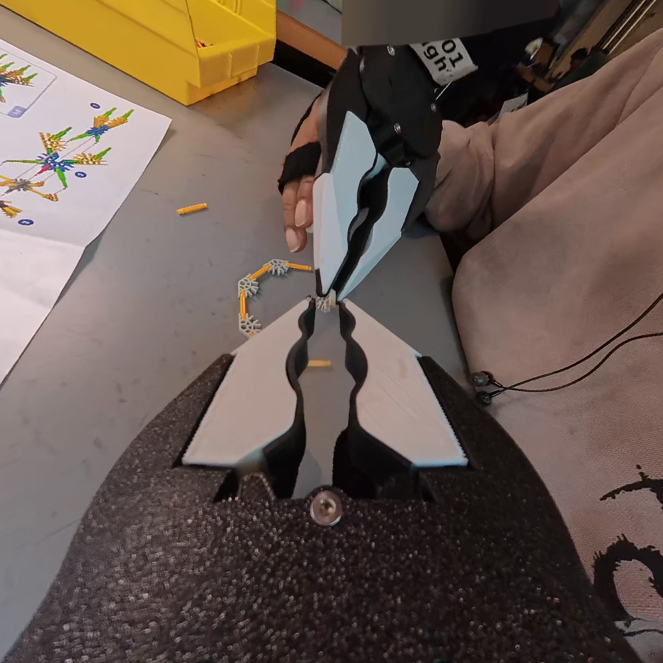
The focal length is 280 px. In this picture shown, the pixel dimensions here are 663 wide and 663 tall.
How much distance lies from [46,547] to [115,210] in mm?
202

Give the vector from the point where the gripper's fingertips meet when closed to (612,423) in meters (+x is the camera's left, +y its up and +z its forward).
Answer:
(-0.177, -0.072, 0.022)

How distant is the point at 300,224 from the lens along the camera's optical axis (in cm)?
19.2

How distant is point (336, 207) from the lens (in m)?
0.15

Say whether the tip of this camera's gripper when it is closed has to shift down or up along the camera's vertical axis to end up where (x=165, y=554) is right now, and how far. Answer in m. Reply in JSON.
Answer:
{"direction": "down", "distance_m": 0.051}

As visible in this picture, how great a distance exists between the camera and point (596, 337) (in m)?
0.19

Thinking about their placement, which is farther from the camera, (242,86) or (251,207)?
(242,86)

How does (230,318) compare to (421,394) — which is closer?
(421,394)

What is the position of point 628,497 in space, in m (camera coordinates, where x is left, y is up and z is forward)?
(-0.170, -0.095, 0.159)

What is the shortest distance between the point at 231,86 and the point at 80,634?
0.51 meters

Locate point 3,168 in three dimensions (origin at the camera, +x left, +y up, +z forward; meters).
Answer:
(0.221, 0.110, 0.188)

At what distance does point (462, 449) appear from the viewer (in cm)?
6.7

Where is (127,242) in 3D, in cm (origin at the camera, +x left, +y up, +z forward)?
(14.2, 6.2, 19.4)

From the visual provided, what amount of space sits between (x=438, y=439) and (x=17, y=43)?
0.47 m

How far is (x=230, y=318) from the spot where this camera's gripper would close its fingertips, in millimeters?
80

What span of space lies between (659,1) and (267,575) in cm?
584.4

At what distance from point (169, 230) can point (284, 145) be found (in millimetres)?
216

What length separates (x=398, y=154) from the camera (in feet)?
0.59

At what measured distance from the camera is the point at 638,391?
170 mm

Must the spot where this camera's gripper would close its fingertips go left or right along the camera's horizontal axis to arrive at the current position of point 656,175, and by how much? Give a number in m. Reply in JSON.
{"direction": "right", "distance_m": 0.219}

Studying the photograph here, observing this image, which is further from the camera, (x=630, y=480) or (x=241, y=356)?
(x=630, y=480)

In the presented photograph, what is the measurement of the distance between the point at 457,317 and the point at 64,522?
11.77 inches

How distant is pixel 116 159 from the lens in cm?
23.0

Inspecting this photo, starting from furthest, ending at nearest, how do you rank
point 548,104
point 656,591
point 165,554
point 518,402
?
point 548,104, point 518,402, point 656,591, point 165,554

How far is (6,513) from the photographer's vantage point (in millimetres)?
110

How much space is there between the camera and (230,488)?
0.198ft

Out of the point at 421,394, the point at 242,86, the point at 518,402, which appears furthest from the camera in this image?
the point at 242,86
